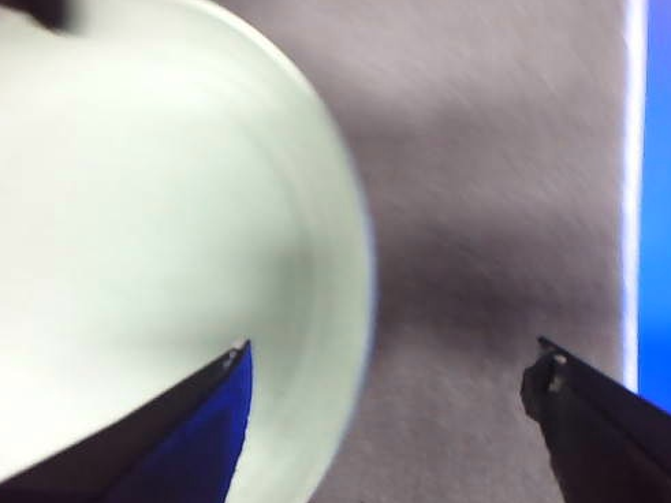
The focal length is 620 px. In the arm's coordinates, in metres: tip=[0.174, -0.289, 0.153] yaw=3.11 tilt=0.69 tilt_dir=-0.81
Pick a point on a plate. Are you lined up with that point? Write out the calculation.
Plate: pixel (123, 248)
Spot straight below the gripper: (563, 332)
Error right in the image ≈ -0.136 m
Error up in the image ≈ 0.034 m
Image right, in the arm's axes = (cos(yaw), sin(yaw)) = (cos(3.11), sin(3.11)) = (-1.000, 0.032)
Image up, in the arm's axes = (-sin(yaw), cos(yaw)) = (-0.032, -1.000)
Move = error right · image right + error up · image up = -0.136 · (-1.000, 0.032) + 0.034 · (-0.032, -1.000) = (0.135, -0.038) m
Goal = tip + move = (0.174, -0.289) + (0.135, -0.038) = (0.309, -0.327) m
Length of the move = √(0.135² + (-0.038)²) = 0.140 m
Lined up (within 0.02 m)? 0.140 ≥ 0.02, so no
